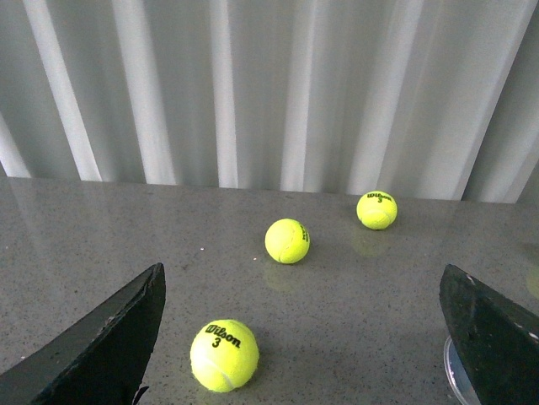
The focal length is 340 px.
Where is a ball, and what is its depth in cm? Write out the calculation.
Pixel: (225, 354)
Edges: (190, 356), (258, 356)
Apparent span = 258 - 190 = 68 px
Real span ≈ 6.6 cm
Depth = focal length · real span / apparent span = 340 · 6.6 / 68 = 33.0 cm
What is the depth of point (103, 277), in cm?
46.9
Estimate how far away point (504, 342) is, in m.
0.075
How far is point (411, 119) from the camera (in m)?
0.642
